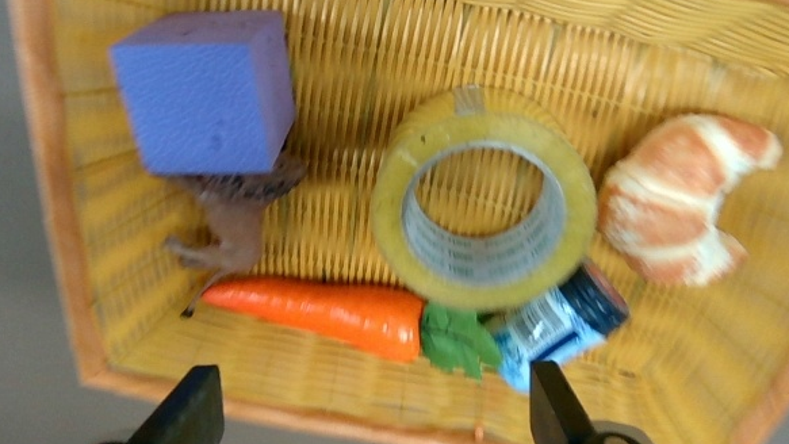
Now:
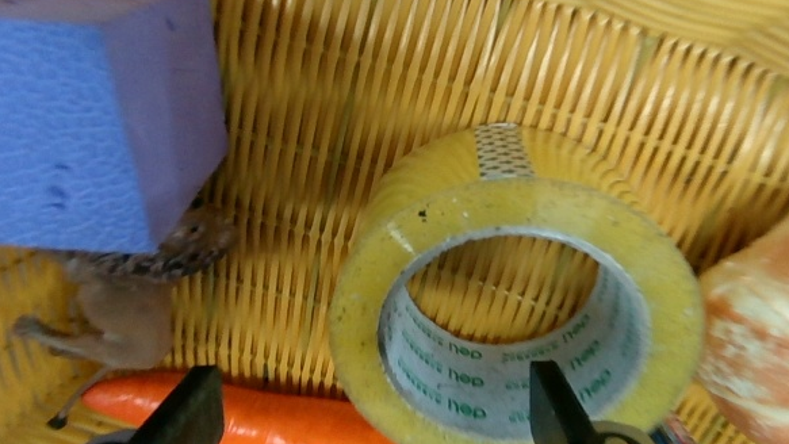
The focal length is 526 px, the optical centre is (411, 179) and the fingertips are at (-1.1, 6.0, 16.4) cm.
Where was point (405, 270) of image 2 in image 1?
[415, 175]
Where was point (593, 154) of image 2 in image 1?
[531, 102]
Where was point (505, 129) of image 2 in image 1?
[473, 89]
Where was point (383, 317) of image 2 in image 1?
[404, 208]
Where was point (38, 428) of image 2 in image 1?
[175, 318]
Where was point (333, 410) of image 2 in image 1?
[374, 289]
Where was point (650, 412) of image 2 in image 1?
[571, 254]
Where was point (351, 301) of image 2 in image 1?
[384, 197]
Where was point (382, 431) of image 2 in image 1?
[408, 283]
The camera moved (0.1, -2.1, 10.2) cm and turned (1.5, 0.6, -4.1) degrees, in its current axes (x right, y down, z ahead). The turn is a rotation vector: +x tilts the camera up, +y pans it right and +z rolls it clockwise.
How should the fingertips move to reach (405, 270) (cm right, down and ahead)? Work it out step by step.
Match in image 1: (415, 175)
Lens distortion: small
Without the rotation = (415, 175) rotated by (-1.5, -0.6, 4.1) degrees = (409, 189)
Disparity in y = 189 - 270 = -81 px
Pixels from centre = 189 - 179 = 10 px
Depth = (focal length * move down - pixels from centre * move ahead) / disparity = (526 * (-2.1) - 10 * 10.2) / (-81) = (-1104.6 - 102) / (-81) = -1206.6 / (-81) = 14.9 cm
Right of the camera = (x - centre x) * depth / focal length = (405 - 411) * 14.9 / 526 = -0.2 cm
Down from the camera = (y - centre y) * depth / focal length = (270 - 179) * 14.9 / 526 = 2.6 cm
Offset = (right, down, depth) - fingertips = (-0.2, 2.6, 14.9) - (-1.1, 6.0, 16.4) = (0.9, -3.4, -1.5) cm
Would the fingertips close on that exact spot? no
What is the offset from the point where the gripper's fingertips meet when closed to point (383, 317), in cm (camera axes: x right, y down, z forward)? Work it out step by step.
Match in image 1: (404, 208)
Lens distortion: small
Without the rotation = (404, 208) rotated by (-1.5, -0.6, 4.1) degrees = (396, 221)
Disparity in y = 221 - 317 = -96 px
Pixels from centre = 221 - 179 = 42 px
Depth = (focal length * move down - pixels from centre * move ahead) / disparity = (526 * (-2.1) - 42 * 10.2) / (-96) = (-1104.6 - 428.4) / (-96) = -1533 / (-96) = 16.0 cm
Right of the camera = (x - centre x) * depth / focal length = (383 - 411) * 16.0 / 526 = -0.9 cm
Down from the camera = (y - centre y) * depth / focal length = (317 - 179) * 16.0 / 526 = 4.2 cm
Offset = (right, down, depth) - fingertips = (-0.9, 4.2, 16.0) - (-1.1, 6.0, 16.4) = (0.2, -1.8, -0.4) cm
Would the fingertips close on that exact spot? no
